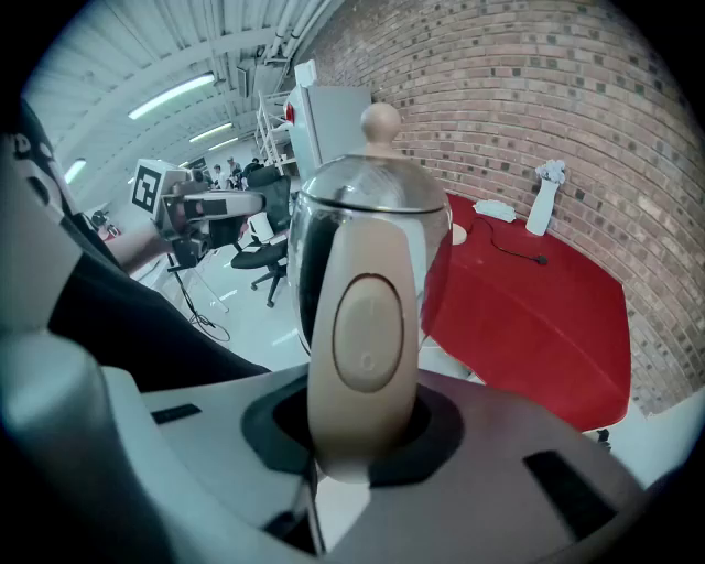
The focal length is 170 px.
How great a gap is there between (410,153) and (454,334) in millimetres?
1212

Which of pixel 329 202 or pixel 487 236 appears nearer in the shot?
pixel 329 202

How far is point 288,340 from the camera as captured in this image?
1150 millimetres

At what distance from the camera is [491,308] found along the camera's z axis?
1.281 feet

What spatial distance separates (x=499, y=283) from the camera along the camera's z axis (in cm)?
36.4

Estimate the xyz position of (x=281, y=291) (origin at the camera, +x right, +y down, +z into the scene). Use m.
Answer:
(-0.691, 0.144, 1.527)

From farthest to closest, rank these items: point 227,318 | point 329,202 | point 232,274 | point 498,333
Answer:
1. point 232,274
2. point 227,318
3. point 498,333
4. point 329,202

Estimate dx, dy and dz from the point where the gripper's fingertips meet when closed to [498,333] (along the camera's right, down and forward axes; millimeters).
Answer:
(446, 118, 284)

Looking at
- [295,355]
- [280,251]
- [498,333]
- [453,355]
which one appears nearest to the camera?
[498,333]

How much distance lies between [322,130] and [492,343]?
4.872 feet

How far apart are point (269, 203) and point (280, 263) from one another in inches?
25.82

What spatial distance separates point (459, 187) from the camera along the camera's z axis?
33.29 inches

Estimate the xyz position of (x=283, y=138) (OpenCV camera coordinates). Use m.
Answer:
(-1.015, -2.030, 1.907)

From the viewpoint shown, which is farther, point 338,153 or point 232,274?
point 232,274

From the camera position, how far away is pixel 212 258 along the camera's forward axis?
2.35 m

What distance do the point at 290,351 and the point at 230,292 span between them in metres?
1.14

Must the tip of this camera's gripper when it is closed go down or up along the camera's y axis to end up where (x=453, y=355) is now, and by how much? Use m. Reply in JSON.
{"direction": "down", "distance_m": 0.291}

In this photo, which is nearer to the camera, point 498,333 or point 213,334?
point 498,333

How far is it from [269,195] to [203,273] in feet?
5.80

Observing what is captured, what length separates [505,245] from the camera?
47.6 cm

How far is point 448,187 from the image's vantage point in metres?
0.91

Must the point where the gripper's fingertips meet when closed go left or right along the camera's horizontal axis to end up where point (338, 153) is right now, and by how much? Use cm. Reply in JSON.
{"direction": "left", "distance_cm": 9.9}

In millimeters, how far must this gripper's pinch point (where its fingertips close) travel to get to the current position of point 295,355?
1155

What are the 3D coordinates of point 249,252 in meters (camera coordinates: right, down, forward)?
(-0.884, -0.203, 1.277)

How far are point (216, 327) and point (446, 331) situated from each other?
1876 mm

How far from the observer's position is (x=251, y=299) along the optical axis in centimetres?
151.1

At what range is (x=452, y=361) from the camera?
2.908 feet
